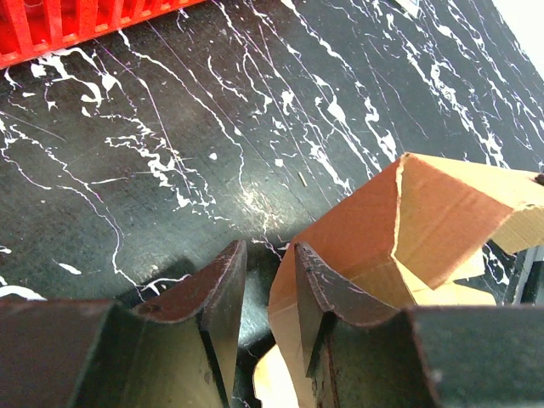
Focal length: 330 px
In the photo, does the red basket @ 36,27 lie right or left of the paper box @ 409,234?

Left

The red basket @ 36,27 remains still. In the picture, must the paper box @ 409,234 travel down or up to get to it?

Up

